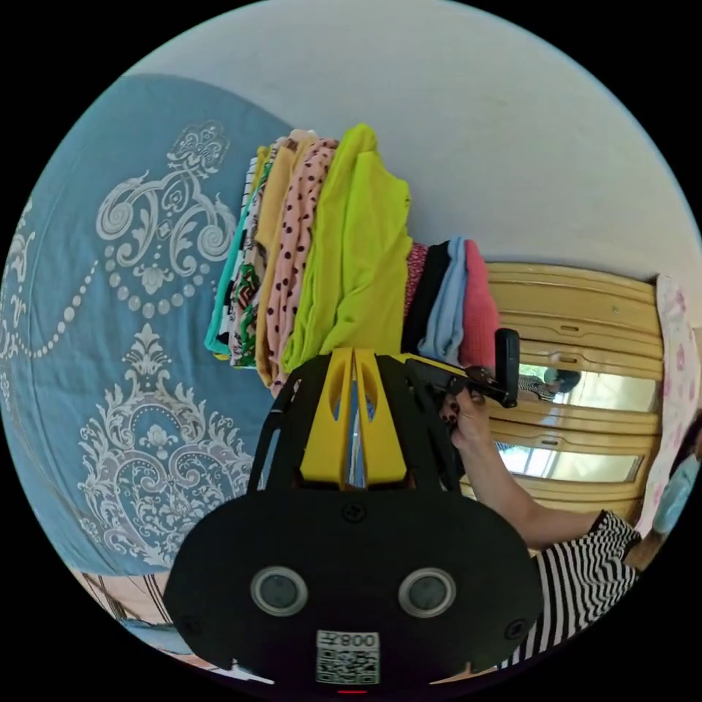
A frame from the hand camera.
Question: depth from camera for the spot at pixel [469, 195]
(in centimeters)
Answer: 53.2 centimeters

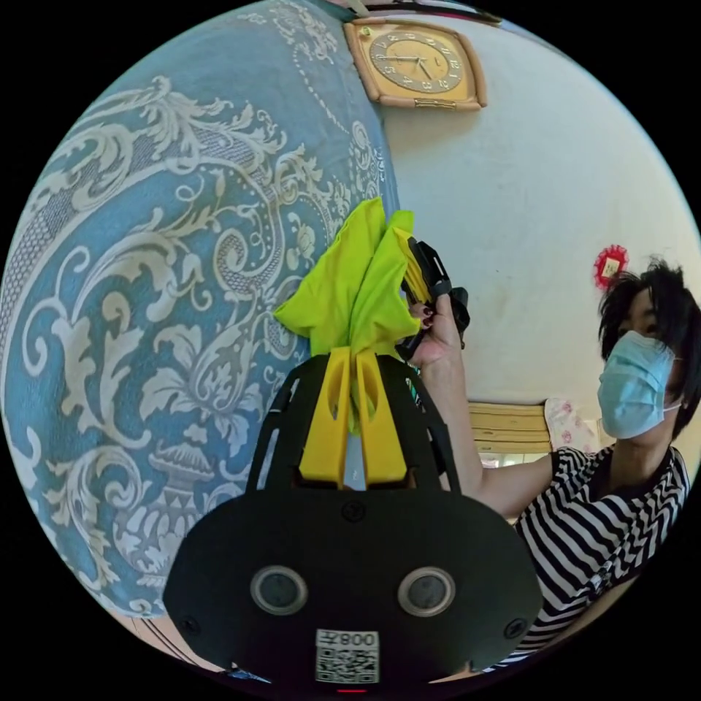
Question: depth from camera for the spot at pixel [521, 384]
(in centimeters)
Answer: 154.0 centimeters

